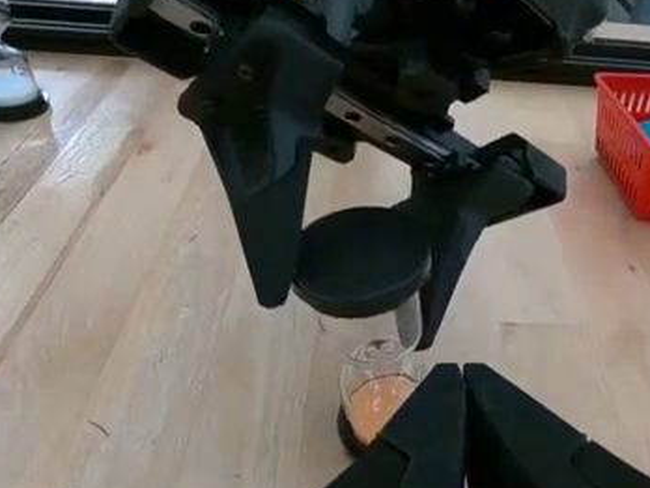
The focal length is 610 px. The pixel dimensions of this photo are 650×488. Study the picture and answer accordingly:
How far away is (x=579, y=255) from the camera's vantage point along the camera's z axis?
0.34 metres

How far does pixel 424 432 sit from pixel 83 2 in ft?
2.12

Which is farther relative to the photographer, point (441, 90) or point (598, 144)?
point (598, 144)

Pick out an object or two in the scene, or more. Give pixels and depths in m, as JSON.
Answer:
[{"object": "cap", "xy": [363, 262], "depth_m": 0.186}]

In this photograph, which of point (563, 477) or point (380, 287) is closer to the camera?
point (563, 477)

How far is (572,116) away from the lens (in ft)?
1.60

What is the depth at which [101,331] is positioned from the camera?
30.6 centimetres

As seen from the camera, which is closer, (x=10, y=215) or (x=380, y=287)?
(x=380, y=287)

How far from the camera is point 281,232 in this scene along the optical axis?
183 mm

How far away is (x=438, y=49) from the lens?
0.21 m

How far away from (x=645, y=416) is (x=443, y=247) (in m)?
0.13

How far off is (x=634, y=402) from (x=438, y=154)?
0.15 m

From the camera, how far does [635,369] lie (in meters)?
0.28

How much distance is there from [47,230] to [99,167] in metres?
0.07

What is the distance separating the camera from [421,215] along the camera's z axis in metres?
0.24

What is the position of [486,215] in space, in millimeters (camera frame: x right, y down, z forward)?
(62, -11, 227)

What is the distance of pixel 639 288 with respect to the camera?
12.61 inches

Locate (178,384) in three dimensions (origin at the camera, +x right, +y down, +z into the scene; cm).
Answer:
(-6.5, 6.3, 27.9)
